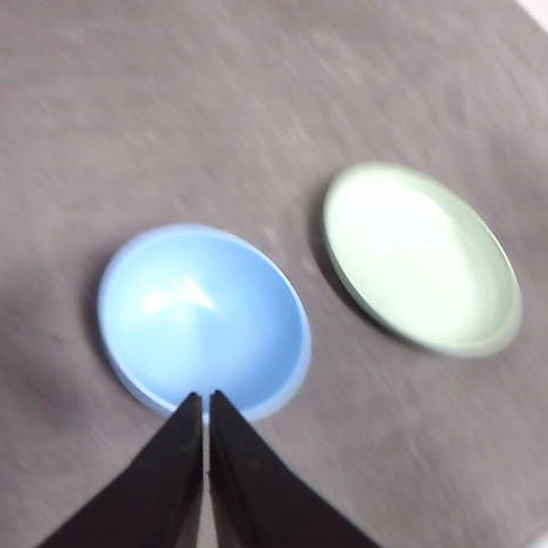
What is the distance between the camera and the plate at (420, 255)? (Unit: cm)
Answer:
50.6 centimetres.
Is the bowl at (205, 321) at a distance of less than 10 centimetres from the tips of the gripper fingers? Return a boolean.
Answer:
False
Could you work out how far sideways the hand has to go to line up with the plate at (420, 255)? (Unit: cm)
Answer:
Right 20.2 centimetres.
